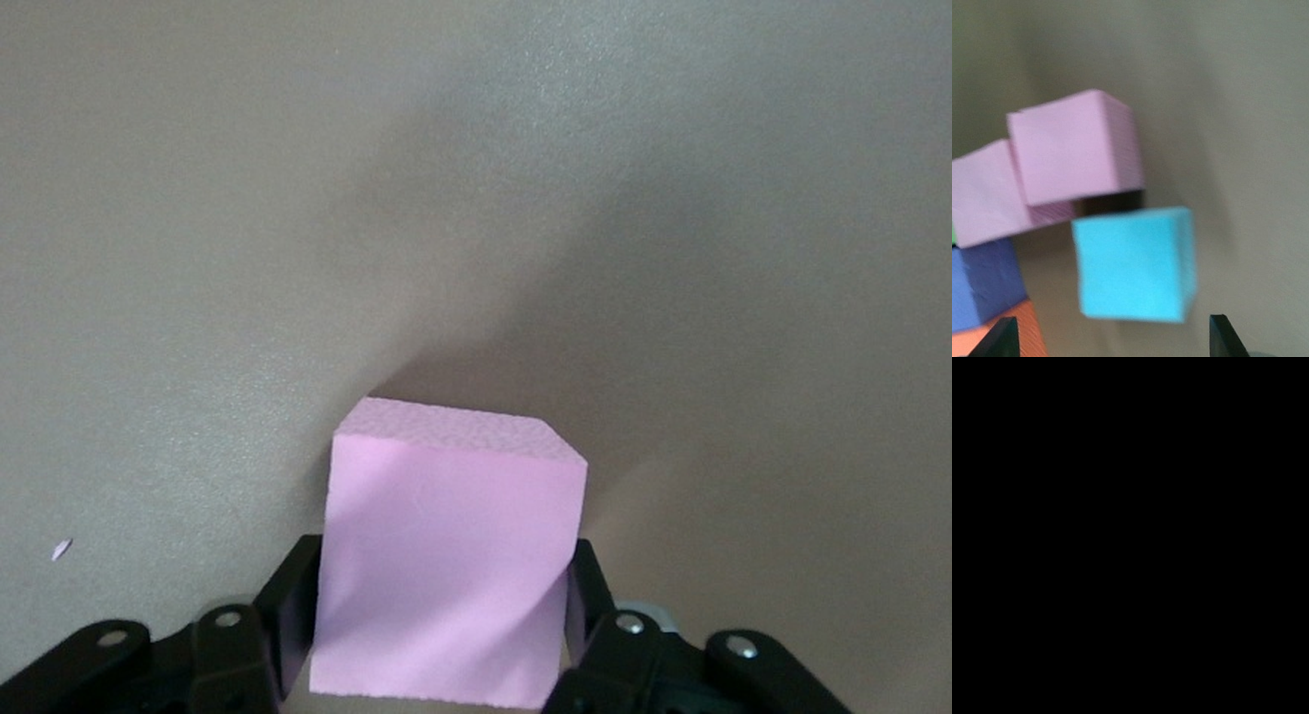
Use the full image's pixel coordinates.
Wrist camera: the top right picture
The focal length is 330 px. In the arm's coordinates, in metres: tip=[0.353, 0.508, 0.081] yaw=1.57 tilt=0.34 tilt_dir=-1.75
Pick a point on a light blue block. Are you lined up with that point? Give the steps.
Light blue block: at (1134, 265)
Spot straight below the gripper: (1132, 301)
Error right in the image ≈ 0.001 m
Error up in the image ≈ 0.021 m
Image right, in the arm's axes = (cos(yaw), sin(yaw)) = (cos(1.57), sin(1.57)) = (0.001, 1.000)
Image up, in the arm's axes = (-sin(yaw), cos(yaw)) = (-1.000, 0.001)
Move = error right × image right + error up × image up = 0.001 × (0.001, 1.000) + 0.021 × (-1.000, 0.001) = (-0.021, 0.001) m
New position = tip + move = (0.353, 0.508) + (-0.021, 0.001) = (0.332, 0.509) m
Length of the move = √((-0.021)² + 0.001²) = 0.021 m
Lined up (within 0.02 m)? 0.021 ≥ 0.02, so no
